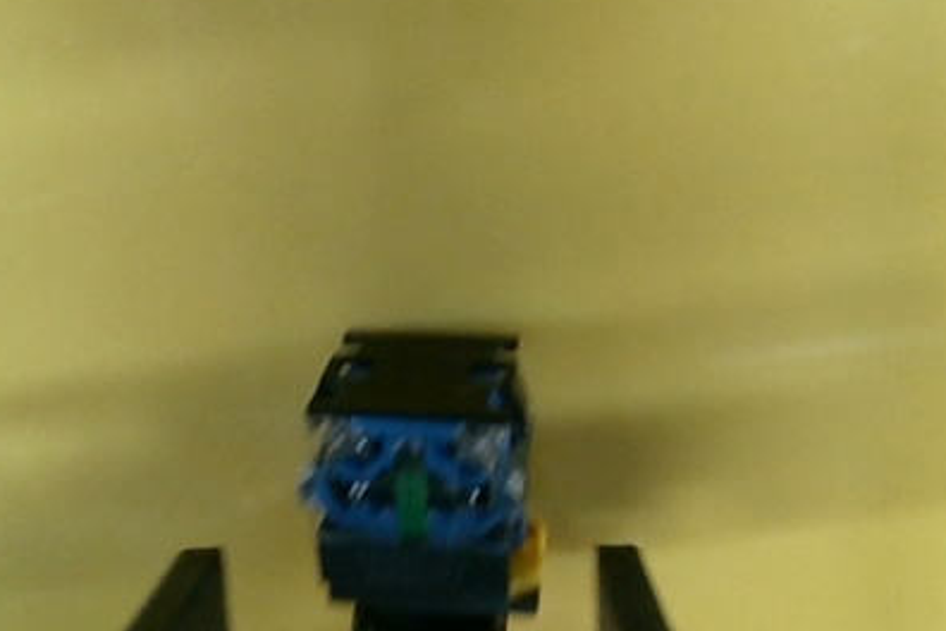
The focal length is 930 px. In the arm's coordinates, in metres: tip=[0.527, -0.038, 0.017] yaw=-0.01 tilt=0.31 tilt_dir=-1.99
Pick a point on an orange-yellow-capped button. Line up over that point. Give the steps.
Orange-yellow-capped button: pixel (416, 479)
Going straight down, the gripper lands at: (410, 591)
Error right in the image: about 0.004 m
Error up in the image: about 0.028 m
Image right, in the arm's axes = (cos(yaw), sin(yaw)) = (cos(-0.01), sin(-0.01)) = (1.000, -0.010)
Image up, in the arm's axes = (-sin(yaw), cos(yaw)) = (0.010, 1.000)
Move = error right * image right + error up * image up = 0.004 * (1.000, -0.010) + 0.028 * (0.010, 1.000) = (0.004, 0.028) m
Goal = tip + move = (0.527, -0.038) + (0.004, 0.028) = (0.531, -0.010) m
Length of the move = sqrt(0.004^2 + 0.028^2) = 0.028 m
Lined up before moving (within 0.02 m)? 0.028 >= 0.02, so no
